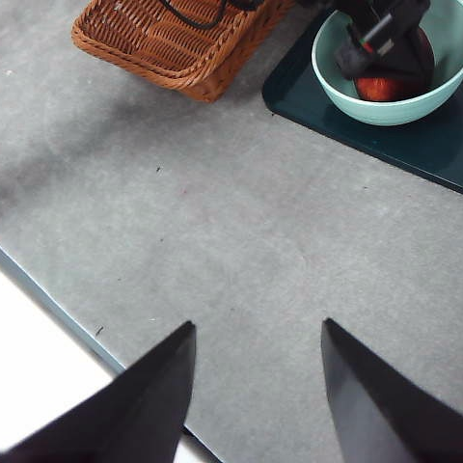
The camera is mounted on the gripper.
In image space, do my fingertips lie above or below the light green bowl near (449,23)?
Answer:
Below.
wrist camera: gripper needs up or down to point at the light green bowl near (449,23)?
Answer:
Up.
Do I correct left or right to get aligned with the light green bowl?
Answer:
Right.
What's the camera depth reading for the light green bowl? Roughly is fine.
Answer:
0.34 metres.
